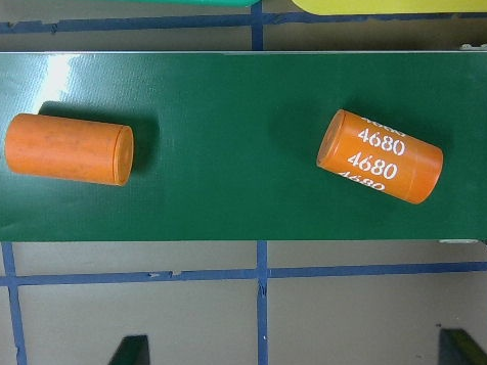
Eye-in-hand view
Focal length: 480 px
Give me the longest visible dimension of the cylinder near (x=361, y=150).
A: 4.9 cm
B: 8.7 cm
B

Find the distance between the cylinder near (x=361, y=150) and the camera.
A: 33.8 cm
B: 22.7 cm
A

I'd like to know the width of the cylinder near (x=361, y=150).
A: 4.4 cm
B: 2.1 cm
A

